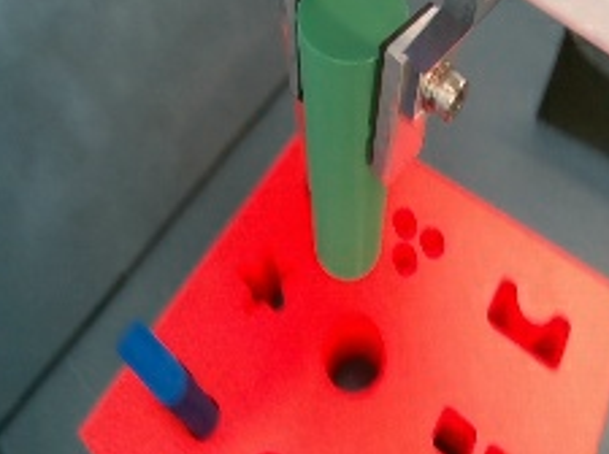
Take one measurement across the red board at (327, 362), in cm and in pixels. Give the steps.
Actual size ≈ 24.7 cm
Opposite edges: (163, 318), (599, 437)
Apparent size = √((599 - 163)² + (437 - 318)²) = 452 px
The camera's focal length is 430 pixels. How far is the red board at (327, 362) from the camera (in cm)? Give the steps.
Depth = focal length × actual size / apparent size = 430 × 24.7 / 452 = 23.5 cm
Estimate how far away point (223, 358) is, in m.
0.25
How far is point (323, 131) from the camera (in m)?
0.13
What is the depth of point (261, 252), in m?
0.28
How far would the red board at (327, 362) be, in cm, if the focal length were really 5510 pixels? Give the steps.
Depth = focal length × actual size / apparent size = 5510 × 24.7 / 452 = 301.1 cm
